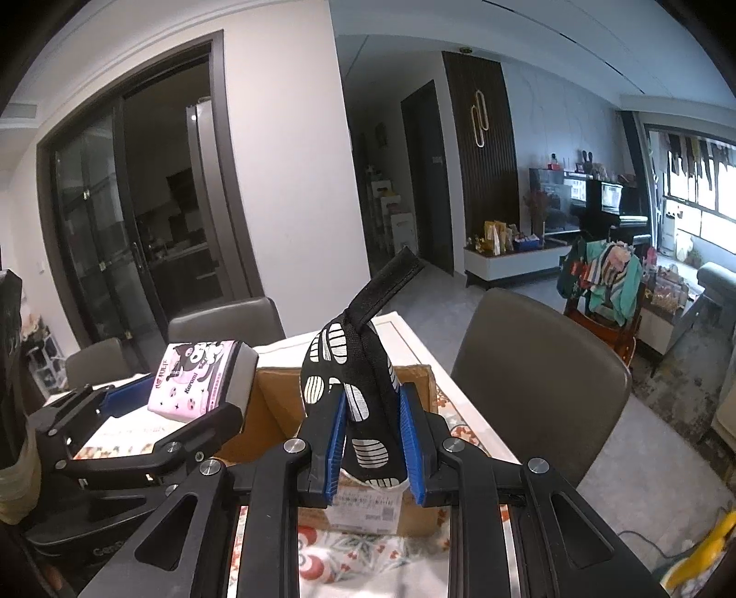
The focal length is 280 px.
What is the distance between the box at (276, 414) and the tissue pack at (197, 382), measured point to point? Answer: approximately 25.9 centimeters
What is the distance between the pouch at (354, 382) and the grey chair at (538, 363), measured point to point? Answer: approximately 39.8 centimeters
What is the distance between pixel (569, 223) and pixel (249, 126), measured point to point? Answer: approximately 323.1 centimeters
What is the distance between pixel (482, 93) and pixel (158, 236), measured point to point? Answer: approximately 407.0 centimeters
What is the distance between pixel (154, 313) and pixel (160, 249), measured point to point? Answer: approximately 229.3 centimeters
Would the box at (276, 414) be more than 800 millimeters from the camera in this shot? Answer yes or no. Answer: no
